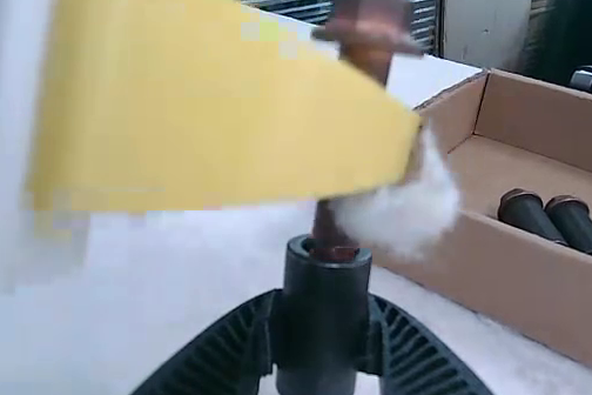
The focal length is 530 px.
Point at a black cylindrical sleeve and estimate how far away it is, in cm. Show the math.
Position in the image: (321, 288)
Endpoints: (270, 317), (366, 328)
Span in pixels = √((366 − 270)² + (328 − 317)²) = 97 px
True span ≈ 2.1 cm
Distance from the camera = focal length × true span ÷ span in pixels = 530 × 2.1 ÷ 97 = 11.5 cm
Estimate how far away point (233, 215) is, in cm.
25.3
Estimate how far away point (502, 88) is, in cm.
30.6
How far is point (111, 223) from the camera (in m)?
0.244
